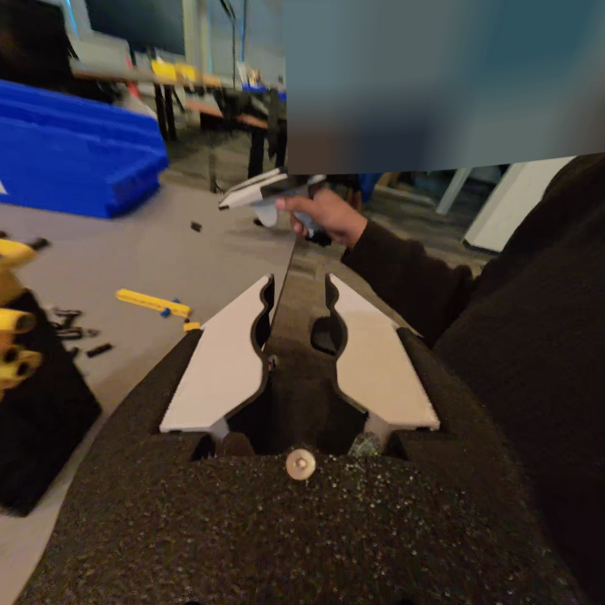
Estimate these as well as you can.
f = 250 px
Operator: Work out how far the spot at (152, 360) is from the camera's viewpoint. I need it in m.
Robot: About 0.20 meters from the camera.
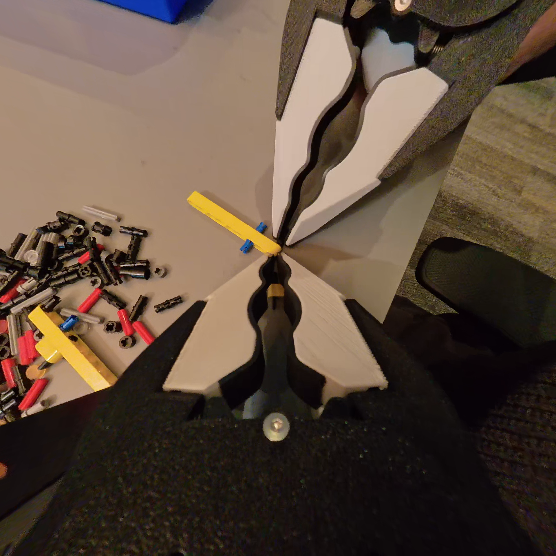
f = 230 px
Operator: Work out how far the spot at (228, 368) is from the camera's viewpoint. I need it in m.
Robot: About 0.07 meters from the camera.
